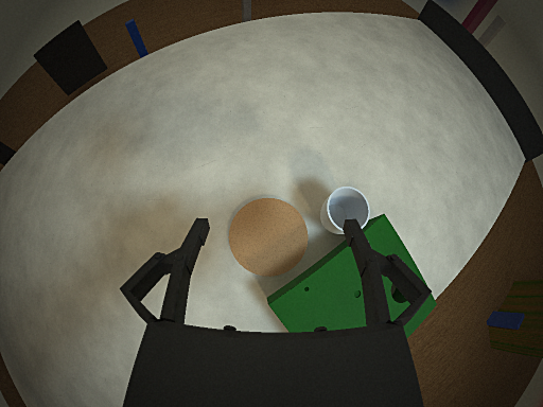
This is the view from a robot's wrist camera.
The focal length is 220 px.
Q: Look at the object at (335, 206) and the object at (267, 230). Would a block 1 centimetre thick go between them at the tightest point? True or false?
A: true
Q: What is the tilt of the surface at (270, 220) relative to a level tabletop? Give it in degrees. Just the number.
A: 0
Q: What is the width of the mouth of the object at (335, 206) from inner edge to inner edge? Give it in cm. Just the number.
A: 4
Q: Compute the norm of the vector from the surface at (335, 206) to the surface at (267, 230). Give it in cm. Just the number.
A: 8
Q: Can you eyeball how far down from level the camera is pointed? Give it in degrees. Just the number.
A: 75
